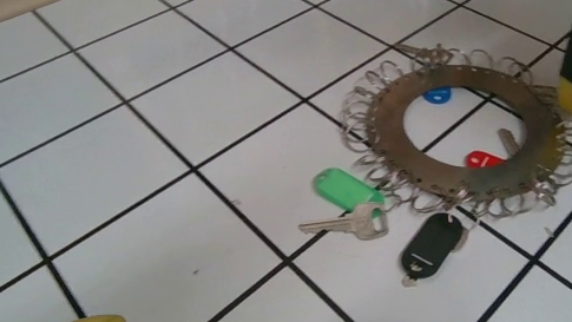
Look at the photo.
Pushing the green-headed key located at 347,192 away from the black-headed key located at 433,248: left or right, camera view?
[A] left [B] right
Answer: A
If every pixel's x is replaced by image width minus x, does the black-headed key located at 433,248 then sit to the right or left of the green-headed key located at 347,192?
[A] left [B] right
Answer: A
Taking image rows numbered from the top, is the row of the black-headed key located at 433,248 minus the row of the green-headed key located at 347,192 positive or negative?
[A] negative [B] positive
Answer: B
